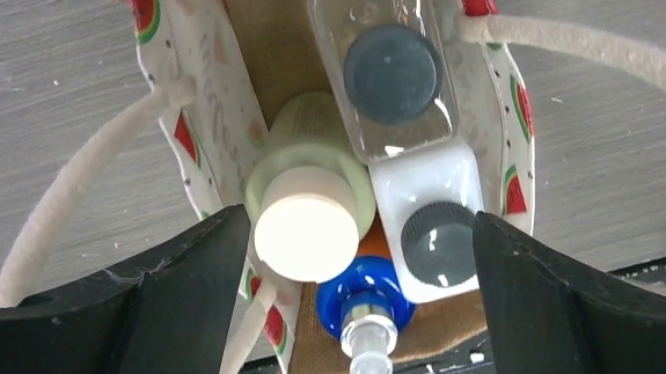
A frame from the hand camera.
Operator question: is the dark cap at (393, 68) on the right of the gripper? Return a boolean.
True
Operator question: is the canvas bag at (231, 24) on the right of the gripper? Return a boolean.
False
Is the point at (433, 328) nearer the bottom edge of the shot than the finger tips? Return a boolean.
True
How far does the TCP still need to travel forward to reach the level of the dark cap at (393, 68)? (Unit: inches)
1.7 inches
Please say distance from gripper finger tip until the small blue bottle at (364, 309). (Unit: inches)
3.6 inches
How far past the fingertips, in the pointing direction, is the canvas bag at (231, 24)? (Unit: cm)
18.4 centimeters
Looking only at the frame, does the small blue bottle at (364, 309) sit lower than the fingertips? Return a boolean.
True
